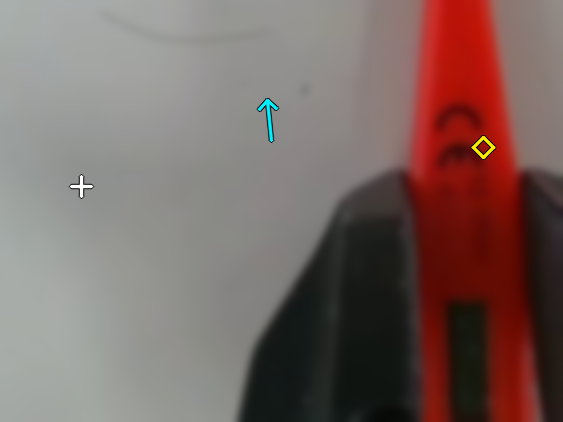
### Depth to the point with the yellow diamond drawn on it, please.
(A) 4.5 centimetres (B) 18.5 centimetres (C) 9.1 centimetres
(C) 9.1 centimetres

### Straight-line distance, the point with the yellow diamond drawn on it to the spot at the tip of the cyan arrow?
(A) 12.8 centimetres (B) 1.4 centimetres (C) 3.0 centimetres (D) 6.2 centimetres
(C) 3.0 centimetres

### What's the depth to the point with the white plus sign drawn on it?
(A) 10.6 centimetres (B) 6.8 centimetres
(A) 10.6 centimetres

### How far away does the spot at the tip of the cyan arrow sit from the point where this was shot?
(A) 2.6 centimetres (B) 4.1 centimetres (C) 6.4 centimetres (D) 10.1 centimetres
(D) 10.1 centimetres

